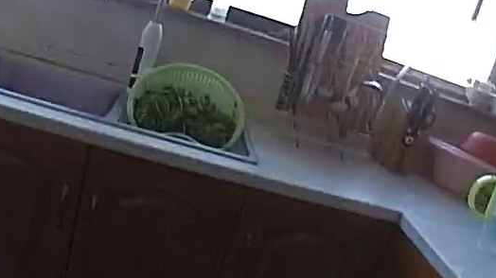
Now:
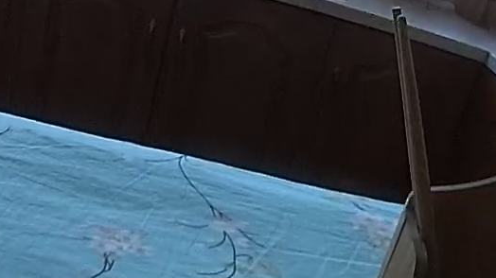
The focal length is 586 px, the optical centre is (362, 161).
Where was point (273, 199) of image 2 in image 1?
out of view
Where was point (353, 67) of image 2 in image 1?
[265, 232]
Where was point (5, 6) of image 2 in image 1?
out of view
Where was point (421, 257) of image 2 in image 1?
out of view
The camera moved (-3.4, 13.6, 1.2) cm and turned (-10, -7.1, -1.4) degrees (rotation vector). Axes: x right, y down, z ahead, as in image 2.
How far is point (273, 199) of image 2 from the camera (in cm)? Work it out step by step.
In image 1: out of view, so can't triangulate
Depth by eye ≈ 49.2 cm
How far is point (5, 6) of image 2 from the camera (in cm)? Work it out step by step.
In image 1: out of view, so can't triangulate
Depth by eye ≈ 105.5 cm
